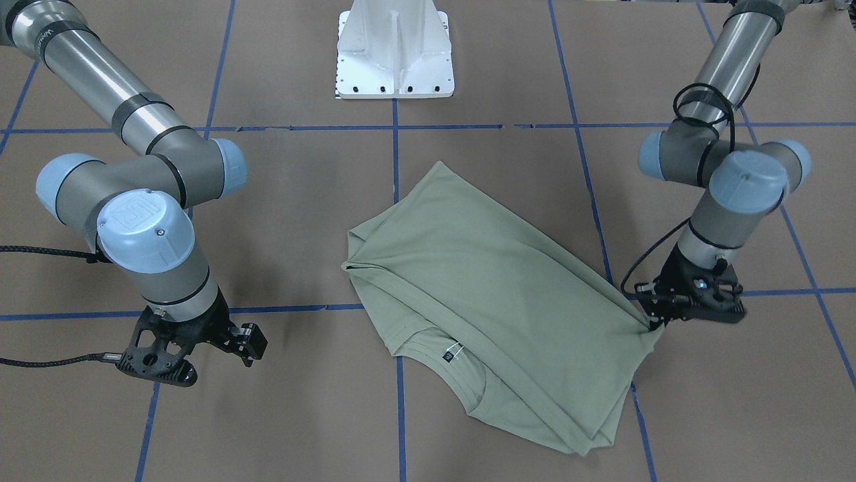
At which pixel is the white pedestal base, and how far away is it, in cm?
(386, 48), 97.6 cm
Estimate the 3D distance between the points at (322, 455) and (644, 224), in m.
0.733
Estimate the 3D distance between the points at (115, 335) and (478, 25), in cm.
101.8
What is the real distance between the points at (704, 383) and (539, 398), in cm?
29.6
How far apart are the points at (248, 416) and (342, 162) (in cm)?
51.0
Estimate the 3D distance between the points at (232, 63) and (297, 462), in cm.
86.1
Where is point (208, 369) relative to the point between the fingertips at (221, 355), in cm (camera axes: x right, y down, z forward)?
-5.8, 4.5, 8.4
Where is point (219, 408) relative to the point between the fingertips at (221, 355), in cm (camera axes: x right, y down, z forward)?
-2.8, 10.1, 5.7
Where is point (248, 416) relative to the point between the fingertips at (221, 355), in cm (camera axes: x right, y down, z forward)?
1.9, 11.3, 5.6
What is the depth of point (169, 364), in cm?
50.9
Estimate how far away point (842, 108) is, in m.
1.081
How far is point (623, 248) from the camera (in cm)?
90.1
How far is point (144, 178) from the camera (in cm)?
52.2
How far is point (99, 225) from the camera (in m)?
0.428
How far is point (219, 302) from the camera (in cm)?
57.1
